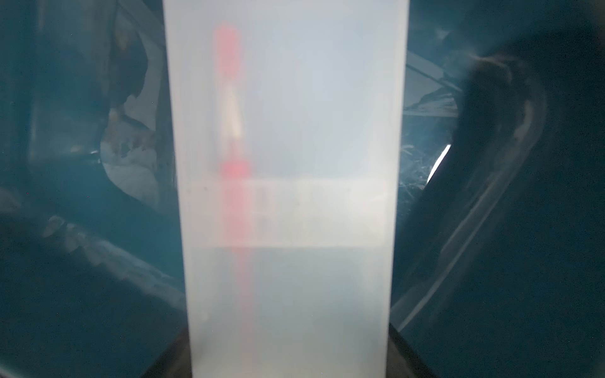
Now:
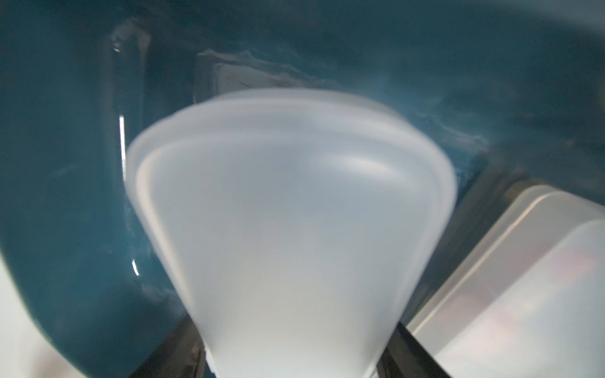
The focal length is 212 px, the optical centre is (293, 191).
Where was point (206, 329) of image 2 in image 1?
moved
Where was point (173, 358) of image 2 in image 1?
on the gripper
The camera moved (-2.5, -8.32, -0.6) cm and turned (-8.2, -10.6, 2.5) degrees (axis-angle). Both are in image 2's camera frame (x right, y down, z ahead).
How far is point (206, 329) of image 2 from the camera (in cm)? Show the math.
In image 1: it moved, so can't triangulate
Estimated depth ≈ 7.8 cm
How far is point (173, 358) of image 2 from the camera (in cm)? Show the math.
In image 1: it moves with the camera, so can't triangulate
Estimated depth ≈ 6.2 cm
